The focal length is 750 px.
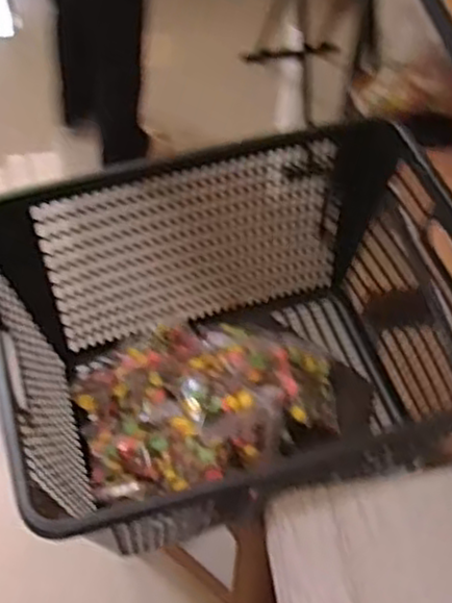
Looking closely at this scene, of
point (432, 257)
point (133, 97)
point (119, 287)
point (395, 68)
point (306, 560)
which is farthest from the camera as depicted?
point (133, 97)

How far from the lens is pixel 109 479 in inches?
38.75

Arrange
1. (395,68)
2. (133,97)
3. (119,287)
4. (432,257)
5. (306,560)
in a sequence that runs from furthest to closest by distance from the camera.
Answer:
(133,97), (395,68), (119,287), (432,257), (306,560)

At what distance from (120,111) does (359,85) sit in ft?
2.143

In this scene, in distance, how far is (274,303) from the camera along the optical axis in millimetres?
1158

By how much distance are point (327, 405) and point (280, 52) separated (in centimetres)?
139.6

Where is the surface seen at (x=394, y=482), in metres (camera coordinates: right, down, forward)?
(0.165, 0.178, 0.743)

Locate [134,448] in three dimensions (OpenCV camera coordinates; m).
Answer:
(-0.119, 0.192, 0.986)

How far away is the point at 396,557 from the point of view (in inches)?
26.71

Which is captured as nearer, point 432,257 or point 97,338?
point 432,257

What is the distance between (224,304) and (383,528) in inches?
20.06

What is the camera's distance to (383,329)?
1.068m

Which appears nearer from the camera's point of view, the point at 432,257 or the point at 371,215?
the point at 432,257

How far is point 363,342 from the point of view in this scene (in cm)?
110.7

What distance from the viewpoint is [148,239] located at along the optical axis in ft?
3.306

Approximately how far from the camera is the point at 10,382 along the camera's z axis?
30.79 inches

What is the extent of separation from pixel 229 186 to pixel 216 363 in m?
0.236

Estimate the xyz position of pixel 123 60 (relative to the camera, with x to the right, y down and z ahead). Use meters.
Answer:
(-0.237, -0.555, 1.733)

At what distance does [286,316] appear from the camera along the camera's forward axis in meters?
1.165

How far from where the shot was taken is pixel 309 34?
2000mm

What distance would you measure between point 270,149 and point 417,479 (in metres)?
0.452

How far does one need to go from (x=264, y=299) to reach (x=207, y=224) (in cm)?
18.3
